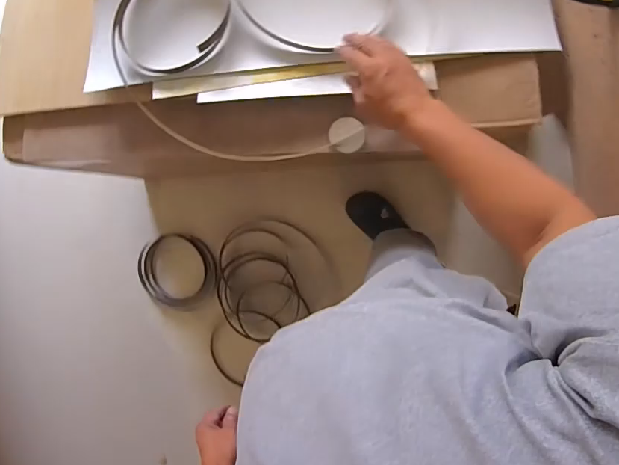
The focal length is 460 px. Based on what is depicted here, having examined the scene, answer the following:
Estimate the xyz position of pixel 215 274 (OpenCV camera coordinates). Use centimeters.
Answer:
(-28.5, 13.1, 137.8)

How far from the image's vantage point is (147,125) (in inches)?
29.04

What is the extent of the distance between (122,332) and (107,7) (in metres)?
1.168

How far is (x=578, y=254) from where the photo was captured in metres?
0.289

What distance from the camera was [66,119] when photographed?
70.1 centimetres

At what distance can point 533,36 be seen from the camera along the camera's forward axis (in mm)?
618

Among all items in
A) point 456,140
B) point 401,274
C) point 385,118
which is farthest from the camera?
point 401,274

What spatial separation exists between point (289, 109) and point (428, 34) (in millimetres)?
237

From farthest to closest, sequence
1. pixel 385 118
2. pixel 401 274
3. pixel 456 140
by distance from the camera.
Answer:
pixel 401 274, pixel 385 118, pixel 456 140

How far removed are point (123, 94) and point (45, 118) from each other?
0.611 ft

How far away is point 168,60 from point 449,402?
1.976 feet

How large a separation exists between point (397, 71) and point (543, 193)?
0.229 meters

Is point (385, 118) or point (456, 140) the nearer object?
point (456, 140)

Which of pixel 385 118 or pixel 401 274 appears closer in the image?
pixel 385 118

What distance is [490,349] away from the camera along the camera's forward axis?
31.1 cm

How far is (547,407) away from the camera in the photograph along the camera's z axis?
0.199m

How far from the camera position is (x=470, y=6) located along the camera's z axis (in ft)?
2.044

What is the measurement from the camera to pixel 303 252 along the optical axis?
134.2 centimetres

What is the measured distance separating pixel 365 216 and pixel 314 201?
0.152m

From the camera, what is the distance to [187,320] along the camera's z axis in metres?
1.416

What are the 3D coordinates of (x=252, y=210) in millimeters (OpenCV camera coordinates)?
(-166, -63, 1348)

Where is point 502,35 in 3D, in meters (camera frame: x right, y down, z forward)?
(0.296, -0.297, 0.617)
